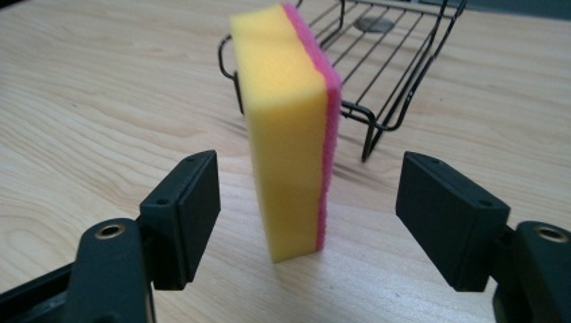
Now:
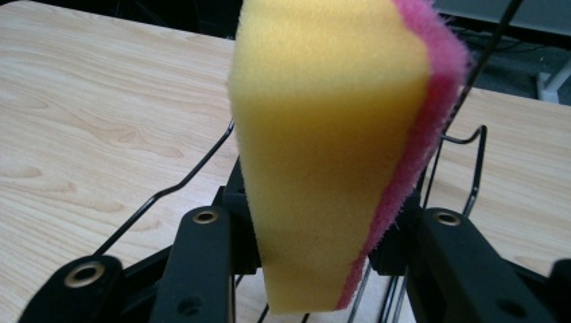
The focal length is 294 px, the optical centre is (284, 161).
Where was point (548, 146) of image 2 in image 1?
[525, 38]
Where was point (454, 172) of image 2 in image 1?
[451, 50]
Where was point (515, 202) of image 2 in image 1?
[493, 63]
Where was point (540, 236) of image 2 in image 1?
[507, 77]
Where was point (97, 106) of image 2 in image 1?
[192, 21]
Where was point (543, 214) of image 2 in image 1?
[512, 68]
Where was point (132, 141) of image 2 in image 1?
[221, 36]
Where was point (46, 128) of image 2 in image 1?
[159, 31]
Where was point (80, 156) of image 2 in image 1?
[186, 43]
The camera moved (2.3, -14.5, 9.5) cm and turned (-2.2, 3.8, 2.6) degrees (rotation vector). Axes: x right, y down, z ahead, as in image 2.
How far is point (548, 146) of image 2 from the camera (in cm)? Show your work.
Match in image 1: (525, 38)
Lens distortion: small
Without the rotation = (525, 38) rotated by (2.2, -3.8, -2.6) degrees = (492, 21)
Disparity in y = 21 - 146 = -125 px
Pixels from centre = 21 - 161 = -140 px
Depth = (focal length * move down - pixels from centre * move ahead) / disparity = (294 * (-14.5) - (-140) * 9.5) / (-125) = (-4263 - (-1330)) / (-125) = -2933 / (-125) = 23.5 cm
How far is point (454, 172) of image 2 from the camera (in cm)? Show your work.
Match in image 1: (451, 50)
Lens distortion: small
Without the rotation = (451, 50) rotated by (2.2, -3.8, -2.6) degrees = (423, 34)
Disparity in y = 34 - 172 = -138 px
Pixels from centre = 34 - 161 = -127 px
Depth = (focal length * move down - pixels from centre * move ahead) / disparity = (294 * (-14.5) - (-127) * 9.5) / (-138) = (-4263 - (-1206.5)) / (-138) = -3056.5 / (-138) = 22.1 cm
